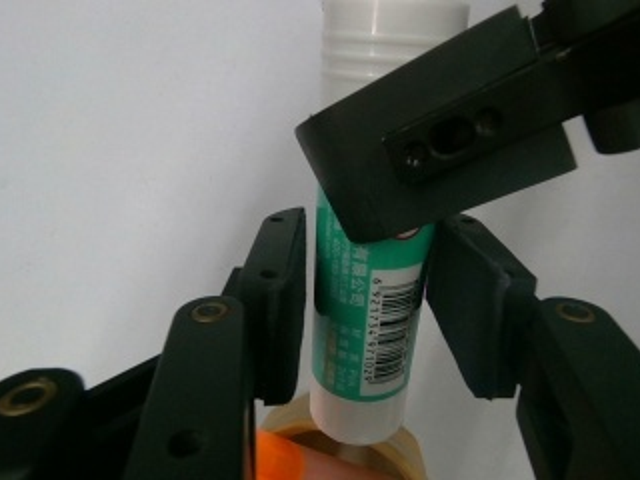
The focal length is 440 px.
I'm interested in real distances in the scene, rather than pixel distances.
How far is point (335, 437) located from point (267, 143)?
160 mm

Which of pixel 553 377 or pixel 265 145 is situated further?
pixel 265 145

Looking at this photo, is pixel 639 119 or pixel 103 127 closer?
pixel 639 119

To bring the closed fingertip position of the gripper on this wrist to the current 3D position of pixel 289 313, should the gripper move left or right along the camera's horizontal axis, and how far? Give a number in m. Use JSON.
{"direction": "left", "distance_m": 0.021}

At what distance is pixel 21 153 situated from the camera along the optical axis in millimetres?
241

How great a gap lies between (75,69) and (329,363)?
0.24 meters

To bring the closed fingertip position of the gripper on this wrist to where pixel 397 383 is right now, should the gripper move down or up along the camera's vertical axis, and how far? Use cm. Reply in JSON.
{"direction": "down", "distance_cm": 3.2}

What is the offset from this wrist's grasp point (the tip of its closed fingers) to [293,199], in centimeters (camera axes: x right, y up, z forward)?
(-2.8, 2.3, 11.0)

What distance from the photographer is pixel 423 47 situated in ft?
0.24

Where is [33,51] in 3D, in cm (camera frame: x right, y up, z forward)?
(-16.3, 10.8, 25.3)

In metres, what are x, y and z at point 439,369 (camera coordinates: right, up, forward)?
(0.055, -0.060, 0.198)

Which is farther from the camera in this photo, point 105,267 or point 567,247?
point 105,267

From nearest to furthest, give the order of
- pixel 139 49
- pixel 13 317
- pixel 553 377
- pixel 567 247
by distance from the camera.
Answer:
pixel 553 377 → pixel 567 247 → pixel 13 317 → pixel 139 49

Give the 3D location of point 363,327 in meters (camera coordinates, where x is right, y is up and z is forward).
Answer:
(0.009, -0.019, 0.094)

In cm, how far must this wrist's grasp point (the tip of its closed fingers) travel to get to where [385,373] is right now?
3.1

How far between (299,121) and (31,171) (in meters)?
0.15

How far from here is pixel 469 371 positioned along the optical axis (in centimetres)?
8.6

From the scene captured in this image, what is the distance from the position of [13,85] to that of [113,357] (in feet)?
0.54

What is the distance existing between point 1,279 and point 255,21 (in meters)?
0.19

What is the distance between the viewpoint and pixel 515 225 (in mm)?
208

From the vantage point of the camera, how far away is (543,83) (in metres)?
0.07

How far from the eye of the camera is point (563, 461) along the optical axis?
64 millimetres

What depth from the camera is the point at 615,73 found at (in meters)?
0.06

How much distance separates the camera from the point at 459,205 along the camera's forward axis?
69 mm

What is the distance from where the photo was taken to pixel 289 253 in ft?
0.29

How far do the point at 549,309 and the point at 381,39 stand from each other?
5.4 centimetres

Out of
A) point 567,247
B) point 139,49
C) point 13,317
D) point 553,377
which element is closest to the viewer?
point 553,377
